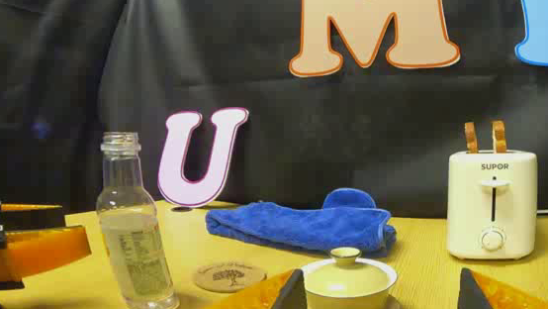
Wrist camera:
Input: I want to know how far the round coaster seen at (x=228, y=276) is from the camera.
Output: Somewhere near 0.385 m.
Input: is the spot at (x=174, y=153) closer than 1.5 m to the camera
True or false?
Output: True.
Input: Camera-to-blue cloth seen at (x=301, y=226) range?
Output: 0.519 m or so.
